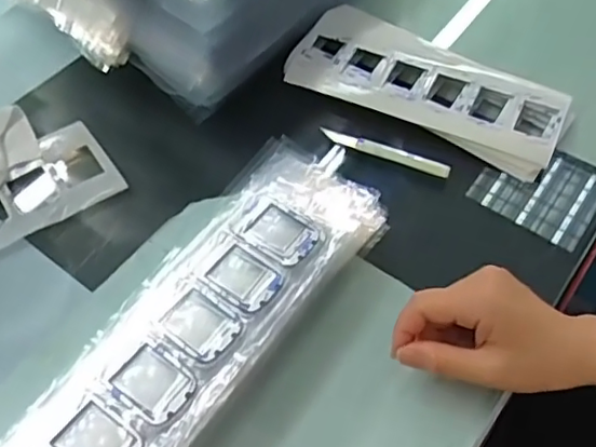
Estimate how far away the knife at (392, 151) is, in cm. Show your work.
Opposite edges: (322, 132), (450, 173)
True span across the view ≈ 10.8 cm
Span in the image = sqrt((450 - 322)^2 + (173 - 132)^2) = 134 px
Focal length ≈ 640 px
Distance = focal length * true span / span in the image = 640 * 10.8 / 134 = 51.6 cm
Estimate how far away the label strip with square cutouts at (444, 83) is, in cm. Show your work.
Opposite edges: (302, 38), (557, 145)
True span across the view ≈ 23.6 cm
Span in the image = sqrt((557 - 302)^2 + (145 - 38)^2) = 277 px
Distance = focal length * true span / span in the image = 640 * 23.6 / 277 = 54.5 cm
